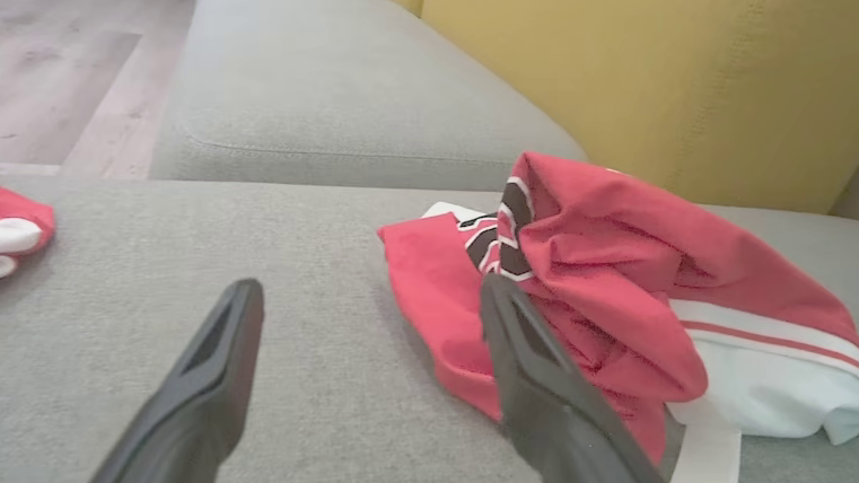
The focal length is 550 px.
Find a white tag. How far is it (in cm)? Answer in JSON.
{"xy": [707, 468], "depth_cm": 24.6}
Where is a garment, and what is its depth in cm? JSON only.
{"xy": [666, 271], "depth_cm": 23.6}
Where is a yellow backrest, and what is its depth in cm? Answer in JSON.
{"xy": [701, 15], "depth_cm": 62.3}
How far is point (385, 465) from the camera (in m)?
0.227
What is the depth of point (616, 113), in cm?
74.7
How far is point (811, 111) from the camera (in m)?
0.631
